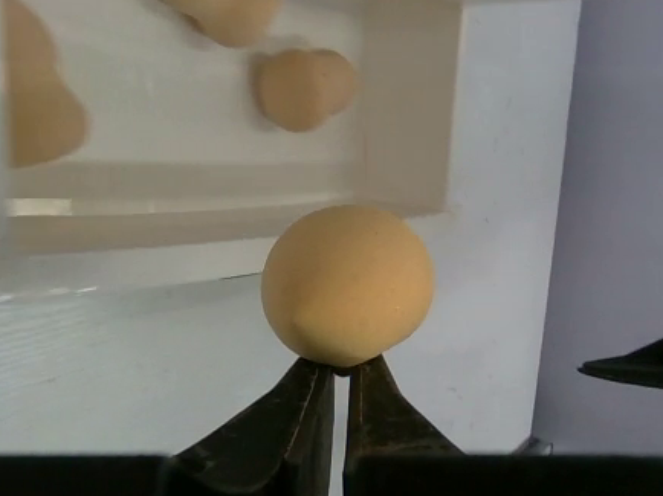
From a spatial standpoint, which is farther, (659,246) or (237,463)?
(659,246)

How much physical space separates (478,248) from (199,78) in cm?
34.0

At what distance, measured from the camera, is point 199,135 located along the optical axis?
291 millimetres

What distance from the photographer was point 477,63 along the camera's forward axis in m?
0.494

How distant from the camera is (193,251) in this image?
0.208 metres

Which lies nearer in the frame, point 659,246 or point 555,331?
point 659,246

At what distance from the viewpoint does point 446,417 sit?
55.1cm

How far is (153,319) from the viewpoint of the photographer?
288 millimetres

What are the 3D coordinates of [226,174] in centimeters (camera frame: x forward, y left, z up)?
(30.9, 5.2, 3.6)

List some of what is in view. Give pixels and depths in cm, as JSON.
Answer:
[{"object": "tan egg-shaped sponge", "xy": [347, 284], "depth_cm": 12.0}]

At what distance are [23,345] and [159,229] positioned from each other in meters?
0.071

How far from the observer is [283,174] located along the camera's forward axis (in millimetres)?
340

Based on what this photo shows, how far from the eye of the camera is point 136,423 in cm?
28.8

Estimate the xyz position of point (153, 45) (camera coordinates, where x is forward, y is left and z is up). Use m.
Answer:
(0.262, 0.074, 0.085)

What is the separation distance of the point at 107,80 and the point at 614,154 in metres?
0.627

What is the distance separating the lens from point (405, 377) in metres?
0.480

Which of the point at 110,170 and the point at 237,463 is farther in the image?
the point at 110,170

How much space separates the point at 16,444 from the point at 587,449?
74.0 cm
